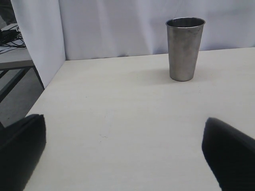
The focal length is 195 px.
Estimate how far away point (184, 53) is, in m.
0.467
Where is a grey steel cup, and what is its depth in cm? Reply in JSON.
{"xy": [184, 47], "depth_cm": 45.9}
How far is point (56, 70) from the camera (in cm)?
63.4
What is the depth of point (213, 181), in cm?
28.2
